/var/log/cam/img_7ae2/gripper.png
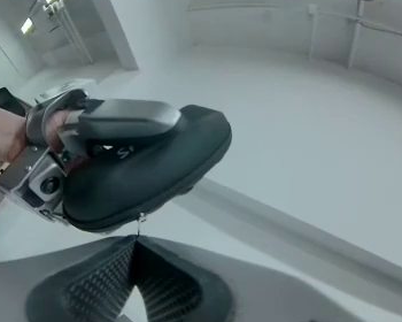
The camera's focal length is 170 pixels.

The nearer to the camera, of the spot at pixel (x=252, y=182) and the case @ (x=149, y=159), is the case @ (x=149, y=159).
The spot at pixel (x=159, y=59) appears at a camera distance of 1527 millimetres.
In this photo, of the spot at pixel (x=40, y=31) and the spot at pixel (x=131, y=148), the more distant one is the spot at pixel (x=40, y=31).
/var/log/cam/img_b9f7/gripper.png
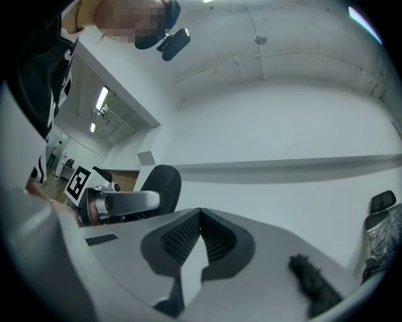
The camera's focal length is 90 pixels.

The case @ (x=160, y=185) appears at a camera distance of 146 millimetres.
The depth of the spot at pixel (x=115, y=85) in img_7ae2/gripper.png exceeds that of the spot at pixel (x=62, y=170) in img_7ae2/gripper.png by 1110 millimetres.
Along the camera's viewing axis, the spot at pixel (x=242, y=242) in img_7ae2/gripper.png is 808 millimetres out.
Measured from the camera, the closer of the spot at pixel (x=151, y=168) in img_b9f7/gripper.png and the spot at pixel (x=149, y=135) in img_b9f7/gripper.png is the spot at pixel (x=151, y=168) in img_b9f7/gripper.png.
